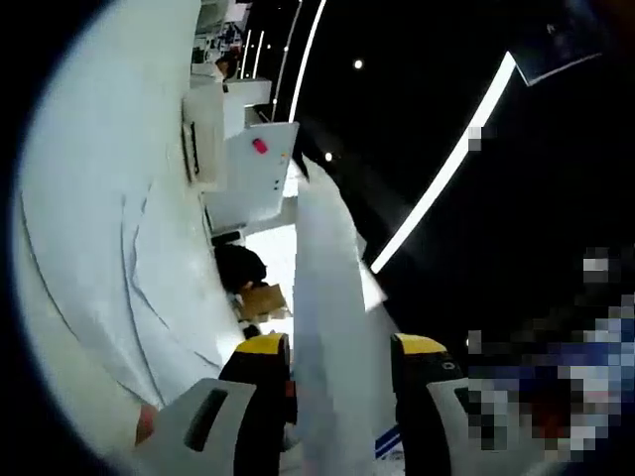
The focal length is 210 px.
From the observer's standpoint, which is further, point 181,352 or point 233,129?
point 233,129

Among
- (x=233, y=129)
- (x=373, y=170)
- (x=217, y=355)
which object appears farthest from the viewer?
(x=373, y=170)

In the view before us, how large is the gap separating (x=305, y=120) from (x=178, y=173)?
164.32 inches

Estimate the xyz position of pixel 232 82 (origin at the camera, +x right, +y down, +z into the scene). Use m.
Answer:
(-2.585, -4.000, 3.709)

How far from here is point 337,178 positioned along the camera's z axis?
3639 millimetres

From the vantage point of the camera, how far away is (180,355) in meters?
0.14

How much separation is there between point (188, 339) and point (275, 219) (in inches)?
134.87

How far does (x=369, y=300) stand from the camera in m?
3.09

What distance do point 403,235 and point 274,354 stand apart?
250.4cm

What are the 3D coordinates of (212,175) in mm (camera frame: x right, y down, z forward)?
(-486, -259, 706)

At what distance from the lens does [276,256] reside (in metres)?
3.05

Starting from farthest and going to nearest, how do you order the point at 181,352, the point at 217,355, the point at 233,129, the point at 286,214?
the point at 286,214 > the point at 233,129 > the point at 217,355 > the point at 181,352

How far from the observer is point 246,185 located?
4.324ft

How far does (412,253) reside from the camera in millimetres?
2829

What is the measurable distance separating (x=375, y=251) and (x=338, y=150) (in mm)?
1843

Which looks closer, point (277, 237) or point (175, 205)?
point (175, 205)

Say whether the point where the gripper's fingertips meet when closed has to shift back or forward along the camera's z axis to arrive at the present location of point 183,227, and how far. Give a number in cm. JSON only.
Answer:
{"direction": "forward", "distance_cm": 25.1}

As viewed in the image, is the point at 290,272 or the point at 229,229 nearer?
the point at 229,229

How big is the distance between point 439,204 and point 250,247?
2.69m

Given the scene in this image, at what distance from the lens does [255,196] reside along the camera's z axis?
1.46 metres

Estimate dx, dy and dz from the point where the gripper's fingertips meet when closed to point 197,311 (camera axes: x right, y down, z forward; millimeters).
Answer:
(-244, 80, 179)

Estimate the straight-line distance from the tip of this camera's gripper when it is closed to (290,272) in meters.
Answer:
2.94

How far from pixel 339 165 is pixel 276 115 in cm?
283.2

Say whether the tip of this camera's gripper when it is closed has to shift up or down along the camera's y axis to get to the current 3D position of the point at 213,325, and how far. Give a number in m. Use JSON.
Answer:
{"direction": "down", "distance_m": 0.151}

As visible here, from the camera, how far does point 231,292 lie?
137.0cm

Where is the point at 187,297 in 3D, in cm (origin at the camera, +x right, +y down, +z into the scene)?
(-23.5, 9.3, 26.4)

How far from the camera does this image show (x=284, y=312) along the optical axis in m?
1.79
